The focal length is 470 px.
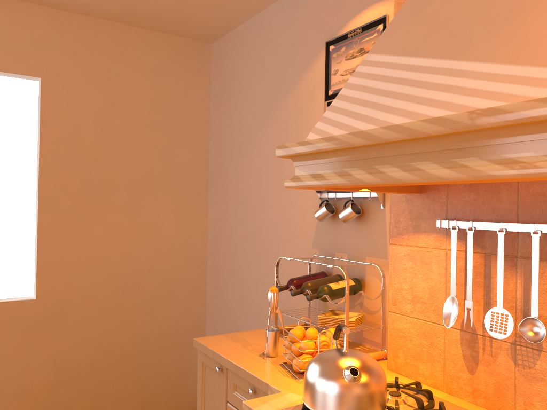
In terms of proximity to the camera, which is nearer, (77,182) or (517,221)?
(517,221)

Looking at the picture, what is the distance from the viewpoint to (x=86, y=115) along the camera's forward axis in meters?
3.05

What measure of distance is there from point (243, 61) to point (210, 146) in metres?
0.70

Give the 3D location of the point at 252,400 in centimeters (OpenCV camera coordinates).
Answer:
(-7, 61, 149)

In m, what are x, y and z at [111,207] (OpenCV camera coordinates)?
(-1.07, 0.02, 3.14)

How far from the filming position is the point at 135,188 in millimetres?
3227

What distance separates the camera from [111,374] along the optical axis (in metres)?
3.15

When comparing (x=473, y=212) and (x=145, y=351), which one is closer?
(x=473, y=212)

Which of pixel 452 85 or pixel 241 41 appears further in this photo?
pixel 241 41

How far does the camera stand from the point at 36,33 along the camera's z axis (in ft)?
9.49

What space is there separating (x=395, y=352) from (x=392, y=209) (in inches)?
21.1

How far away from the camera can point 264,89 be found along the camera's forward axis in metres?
2.89

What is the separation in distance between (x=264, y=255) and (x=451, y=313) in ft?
4.84

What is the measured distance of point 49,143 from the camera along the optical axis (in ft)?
9.64

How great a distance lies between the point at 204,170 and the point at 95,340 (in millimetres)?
1384

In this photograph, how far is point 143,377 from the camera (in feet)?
10.7

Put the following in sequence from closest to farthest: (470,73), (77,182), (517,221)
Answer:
(470,73) → (517,221) → (77,182)

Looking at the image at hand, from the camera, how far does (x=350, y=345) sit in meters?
2.11

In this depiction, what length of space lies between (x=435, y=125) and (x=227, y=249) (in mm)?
2415

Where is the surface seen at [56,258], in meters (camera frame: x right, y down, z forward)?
(-1.35, 0.33, 2.96)

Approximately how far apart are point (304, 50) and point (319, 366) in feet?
5.78

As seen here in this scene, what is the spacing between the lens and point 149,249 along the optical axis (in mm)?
3284

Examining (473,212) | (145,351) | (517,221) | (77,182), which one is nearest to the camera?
(517,221)
